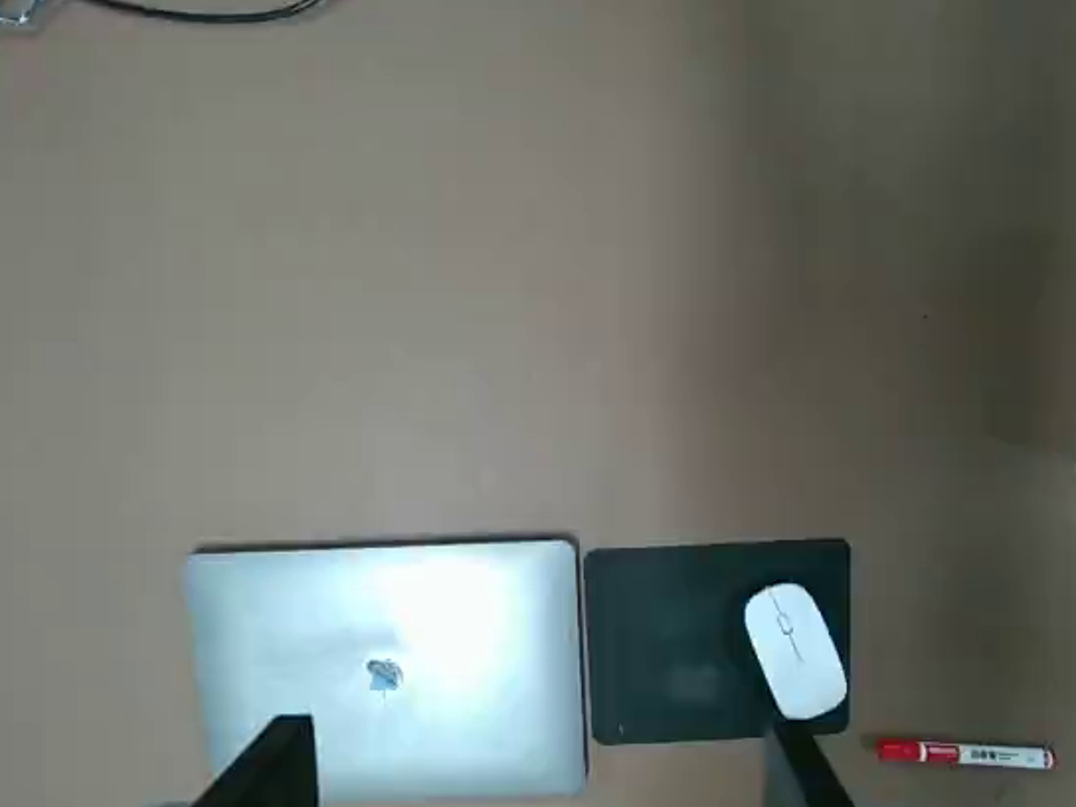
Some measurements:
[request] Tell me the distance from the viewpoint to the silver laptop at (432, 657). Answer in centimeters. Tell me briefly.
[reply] Relative to the camera, the silver laptop at (432, 657) sits at a depth of 60.3 cm.
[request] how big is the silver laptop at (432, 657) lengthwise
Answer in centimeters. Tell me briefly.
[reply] The true length of the silver laptop at (432, 657), not its pixel size, is 30.4 cm.
